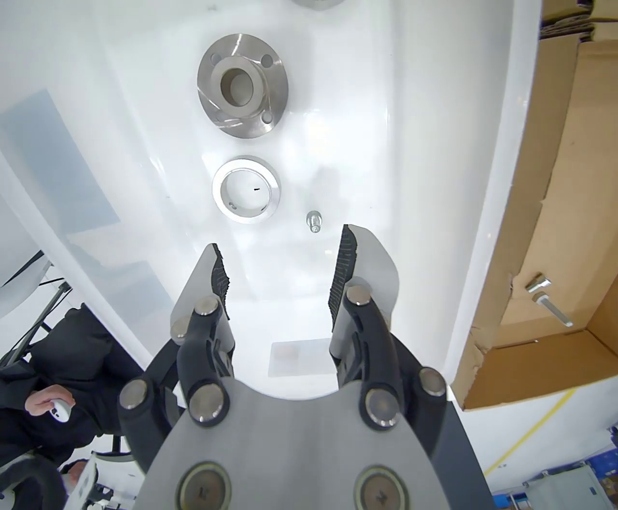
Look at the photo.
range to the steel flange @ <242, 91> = 13cm
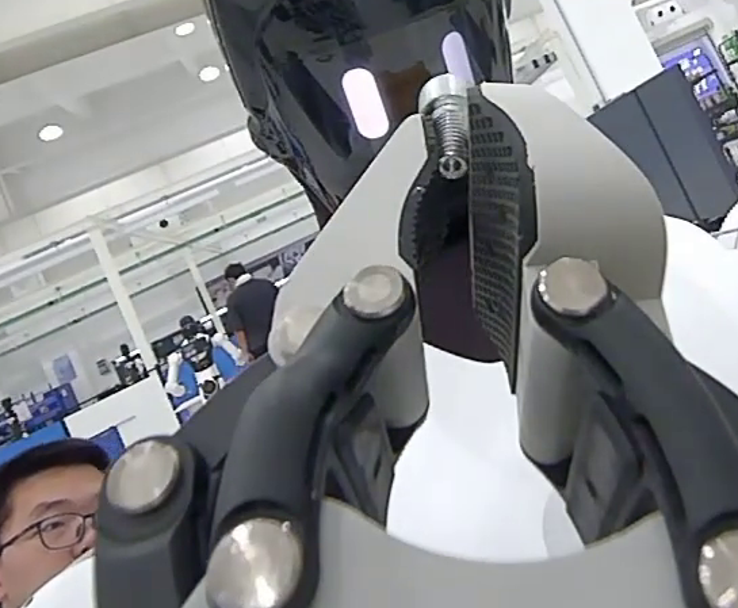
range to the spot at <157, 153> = 684cm
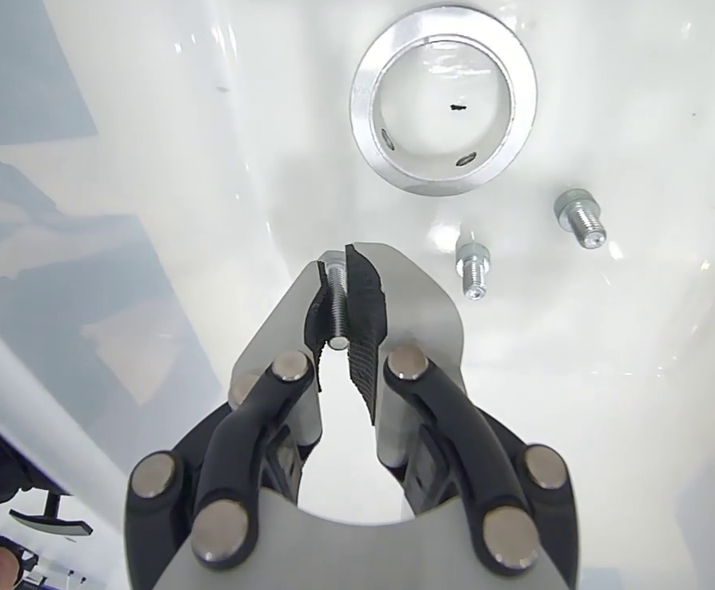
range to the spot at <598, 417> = 19cm
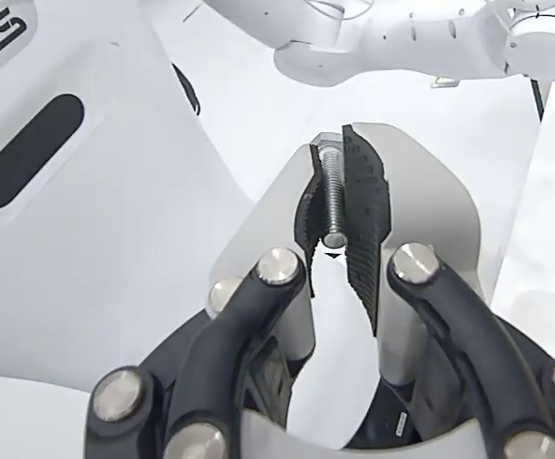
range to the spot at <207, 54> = 331cm
